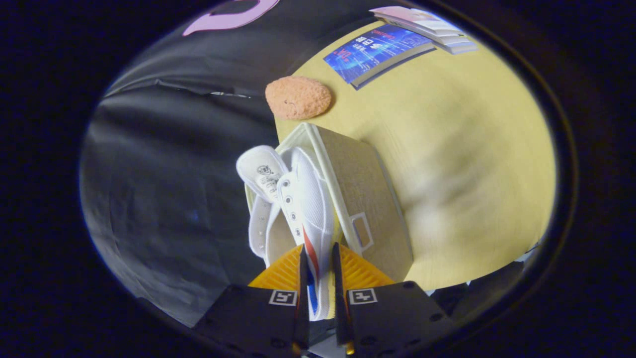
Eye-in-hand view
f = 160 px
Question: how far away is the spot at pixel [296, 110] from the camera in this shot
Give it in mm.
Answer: The depth is 325 millimeters.

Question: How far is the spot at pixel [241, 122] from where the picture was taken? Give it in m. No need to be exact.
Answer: Looks like 0.58 meters.

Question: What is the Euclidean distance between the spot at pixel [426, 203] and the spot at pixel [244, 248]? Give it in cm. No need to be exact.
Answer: About 56 centimeters.

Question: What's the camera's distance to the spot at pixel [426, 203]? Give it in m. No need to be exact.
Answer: Roughly 0.23 meters.

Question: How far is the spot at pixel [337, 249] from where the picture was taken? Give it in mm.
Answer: Its depth is about 125 millimeters.

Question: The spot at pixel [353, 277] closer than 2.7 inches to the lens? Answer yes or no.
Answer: no

